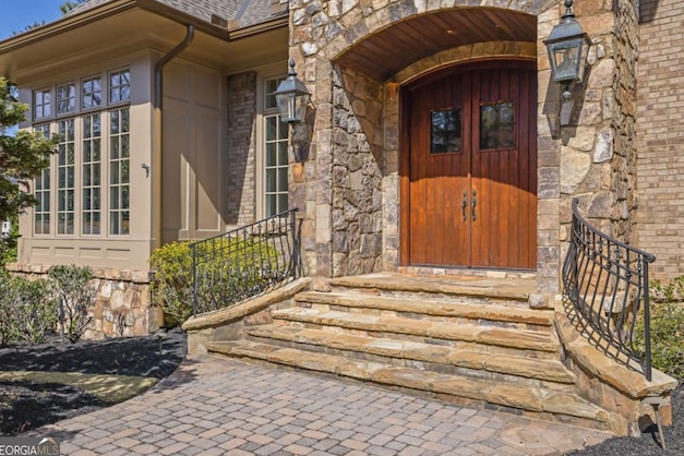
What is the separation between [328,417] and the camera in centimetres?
345

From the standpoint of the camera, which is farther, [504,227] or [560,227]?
[504,227]

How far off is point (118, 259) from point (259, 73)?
3143 millimetres

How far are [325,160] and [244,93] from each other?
107 inches

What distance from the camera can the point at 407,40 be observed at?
565 centimetres

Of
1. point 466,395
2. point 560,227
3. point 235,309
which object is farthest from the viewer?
point 235,309

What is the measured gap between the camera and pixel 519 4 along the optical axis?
453 centimetres

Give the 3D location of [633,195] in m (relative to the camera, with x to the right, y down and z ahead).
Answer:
(2.68, -0.30, 5.01)

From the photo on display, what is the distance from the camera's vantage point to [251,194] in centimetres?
766

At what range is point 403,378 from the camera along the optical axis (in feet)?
12.8

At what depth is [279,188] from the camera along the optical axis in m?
7.43

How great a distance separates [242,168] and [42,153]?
371cm

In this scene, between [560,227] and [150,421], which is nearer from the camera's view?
[150,421]

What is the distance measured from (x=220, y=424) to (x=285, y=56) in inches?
206

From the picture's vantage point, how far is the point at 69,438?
317cm

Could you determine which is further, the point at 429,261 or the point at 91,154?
the point at 91,154

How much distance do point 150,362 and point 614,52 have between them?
15.5 feet

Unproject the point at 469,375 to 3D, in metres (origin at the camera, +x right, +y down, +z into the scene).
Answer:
(0.91, 1.05, 3.87)

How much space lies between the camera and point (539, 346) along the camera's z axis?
12.8 ft

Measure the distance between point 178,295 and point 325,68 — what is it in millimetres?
3106

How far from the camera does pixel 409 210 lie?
6461 mm

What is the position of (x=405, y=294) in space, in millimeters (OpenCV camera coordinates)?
(605, 632, 5203)

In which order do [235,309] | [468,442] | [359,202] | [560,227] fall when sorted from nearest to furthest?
[468,442] < [560,227] < [235,309] < [359,202]
